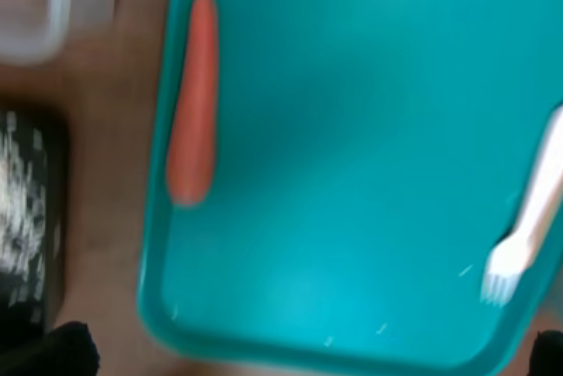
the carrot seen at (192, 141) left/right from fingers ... 8 centimetres left
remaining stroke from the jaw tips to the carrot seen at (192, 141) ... 20 centimetres
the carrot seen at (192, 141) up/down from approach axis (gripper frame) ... 3 centimetres down
